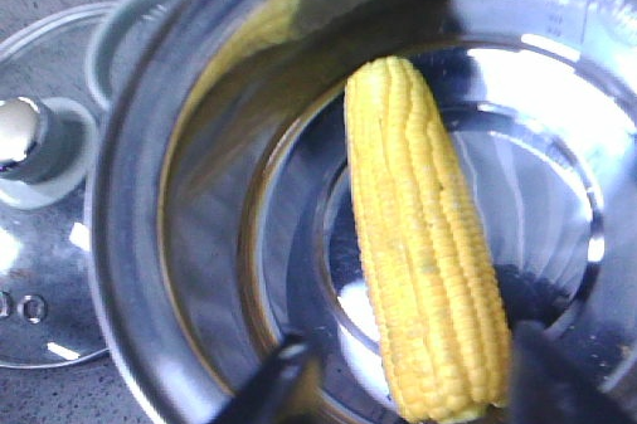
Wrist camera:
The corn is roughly 1.9 in across.
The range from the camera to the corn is 8.6 in.
